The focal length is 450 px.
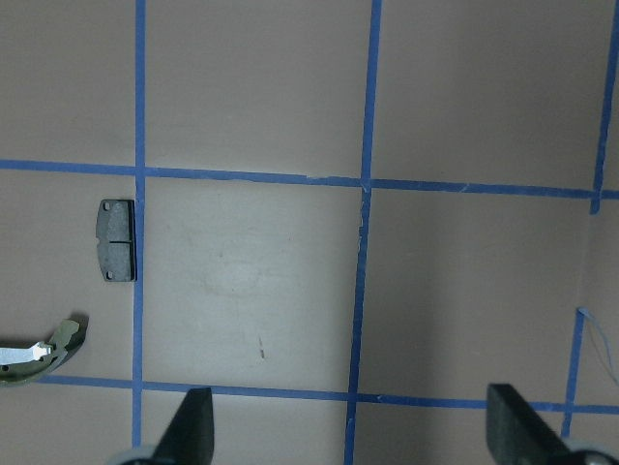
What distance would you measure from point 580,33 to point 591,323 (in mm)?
304

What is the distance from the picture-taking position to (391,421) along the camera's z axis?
50.3 centimetres

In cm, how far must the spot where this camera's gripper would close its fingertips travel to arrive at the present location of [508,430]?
5.4

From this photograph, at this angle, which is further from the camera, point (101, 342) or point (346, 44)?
point (101, 342)

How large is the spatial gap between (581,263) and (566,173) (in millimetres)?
97

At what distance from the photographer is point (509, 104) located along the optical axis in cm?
46.2

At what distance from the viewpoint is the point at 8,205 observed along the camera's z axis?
481 millimetres

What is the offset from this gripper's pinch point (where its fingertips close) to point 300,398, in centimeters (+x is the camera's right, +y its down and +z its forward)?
(-2.6, 12.6, 34.1)

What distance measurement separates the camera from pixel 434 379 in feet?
1.629

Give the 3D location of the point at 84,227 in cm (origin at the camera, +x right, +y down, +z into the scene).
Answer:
(-24.5, -0.8, 48.3)

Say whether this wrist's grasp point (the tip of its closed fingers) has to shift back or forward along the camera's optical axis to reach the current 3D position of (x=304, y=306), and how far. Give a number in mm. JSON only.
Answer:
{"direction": "forward", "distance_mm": 329}

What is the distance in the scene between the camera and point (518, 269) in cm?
48.1

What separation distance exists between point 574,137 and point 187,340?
0.466 metres

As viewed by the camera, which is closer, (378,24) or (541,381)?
(378,24)

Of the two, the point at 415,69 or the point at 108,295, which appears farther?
the point at 108,295

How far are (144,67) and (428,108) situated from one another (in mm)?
297

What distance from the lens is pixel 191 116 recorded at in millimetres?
468

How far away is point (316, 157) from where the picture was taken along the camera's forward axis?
1.545 feet

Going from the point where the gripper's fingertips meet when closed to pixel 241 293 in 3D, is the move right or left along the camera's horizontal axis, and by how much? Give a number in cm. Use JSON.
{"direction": "left", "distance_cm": 9.0}

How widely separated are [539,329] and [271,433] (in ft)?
1.043

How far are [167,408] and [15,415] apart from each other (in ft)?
0.575

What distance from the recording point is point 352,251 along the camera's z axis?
1.580 feet

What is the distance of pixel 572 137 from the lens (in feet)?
1.525

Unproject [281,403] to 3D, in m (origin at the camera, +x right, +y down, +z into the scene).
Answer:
(-0.034, 0.189, 0.502)

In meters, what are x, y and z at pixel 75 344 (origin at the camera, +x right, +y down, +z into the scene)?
(-0.254, 0.118, 0.483)
